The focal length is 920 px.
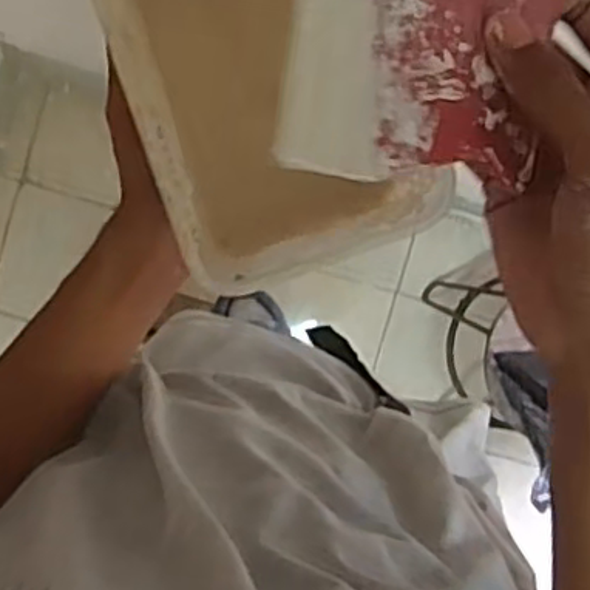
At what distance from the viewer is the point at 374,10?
1.011 feet

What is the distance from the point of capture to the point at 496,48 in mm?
330

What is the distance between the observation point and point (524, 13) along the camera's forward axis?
0.343 meters

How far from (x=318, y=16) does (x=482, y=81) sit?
7.0cm

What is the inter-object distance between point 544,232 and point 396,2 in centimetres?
9.7

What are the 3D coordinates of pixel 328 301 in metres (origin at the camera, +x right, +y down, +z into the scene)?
(0.073, 0.016, 2.097)

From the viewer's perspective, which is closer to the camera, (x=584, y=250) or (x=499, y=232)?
(x=584, y=250)

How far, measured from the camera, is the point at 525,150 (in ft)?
1.125

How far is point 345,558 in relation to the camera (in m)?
0.361

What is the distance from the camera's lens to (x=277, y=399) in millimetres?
510

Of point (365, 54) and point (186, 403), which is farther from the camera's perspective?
point (186, 403)

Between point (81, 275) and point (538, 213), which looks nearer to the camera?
point (538, 213)

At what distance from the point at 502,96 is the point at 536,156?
2.6cm

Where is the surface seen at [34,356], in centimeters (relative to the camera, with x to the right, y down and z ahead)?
(-13.3, 3.1, 46.1)

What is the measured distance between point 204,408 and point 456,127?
212 mm

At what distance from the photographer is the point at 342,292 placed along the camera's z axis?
2.104 metres

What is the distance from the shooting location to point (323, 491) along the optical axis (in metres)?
0.416

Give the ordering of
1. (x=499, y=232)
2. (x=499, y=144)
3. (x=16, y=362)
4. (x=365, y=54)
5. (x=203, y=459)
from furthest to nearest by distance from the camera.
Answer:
(x=16, y=362), (x=203, y=459), (x=499, y=232), (x=499, y=144), (x=365, y=54)

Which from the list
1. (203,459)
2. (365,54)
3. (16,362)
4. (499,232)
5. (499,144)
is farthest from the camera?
(16,362)

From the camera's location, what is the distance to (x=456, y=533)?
17.08 inches

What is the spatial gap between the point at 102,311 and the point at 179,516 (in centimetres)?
15.1

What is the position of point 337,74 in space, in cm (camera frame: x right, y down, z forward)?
(1.3, -7.1, 29.9)

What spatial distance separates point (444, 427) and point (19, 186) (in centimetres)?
163.6
